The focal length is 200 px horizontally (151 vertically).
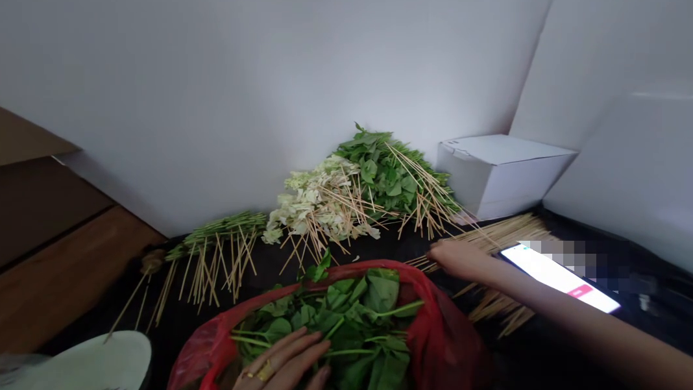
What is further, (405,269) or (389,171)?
(389,171)

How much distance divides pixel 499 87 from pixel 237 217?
0.91 metres

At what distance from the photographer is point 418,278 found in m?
0.28

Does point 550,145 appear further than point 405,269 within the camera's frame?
Yes

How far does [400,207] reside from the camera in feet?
1.82

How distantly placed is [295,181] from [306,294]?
346 mm

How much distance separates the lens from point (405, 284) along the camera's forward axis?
1.028ft

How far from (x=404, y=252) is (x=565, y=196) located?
0.41m

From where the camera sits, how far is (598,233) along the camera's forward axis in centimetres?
36.0

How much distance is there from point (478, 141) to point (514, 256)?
401mm

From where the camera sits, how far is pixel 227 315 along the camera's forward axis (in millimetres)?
283

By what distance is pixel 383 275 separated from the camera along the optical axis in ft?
1.06

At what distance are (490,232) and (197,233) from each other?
0.76 m

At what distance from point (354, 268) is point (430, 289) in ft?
0.45

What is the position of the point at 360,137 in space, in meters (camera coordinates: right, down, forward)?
(0.037, -0.196, 0.528)

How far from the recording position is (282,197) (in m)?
0.59

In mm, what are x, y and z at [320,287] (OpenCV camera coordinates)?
(-44, 213, 353)

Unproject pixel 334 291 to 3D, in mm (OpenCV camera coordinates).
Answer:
(-19, 202, 319)

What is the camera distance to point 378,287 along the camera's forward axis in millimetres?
317

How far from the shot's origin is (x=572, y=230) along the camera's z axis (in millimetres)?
396
